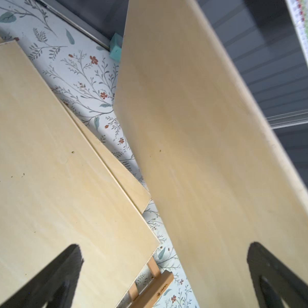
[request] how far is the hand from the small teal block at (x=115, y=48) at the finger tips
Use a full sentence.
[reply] Distance from the claw tips to the small teal block at (x=115, y=48) is estimated at 43.0 centimeters.
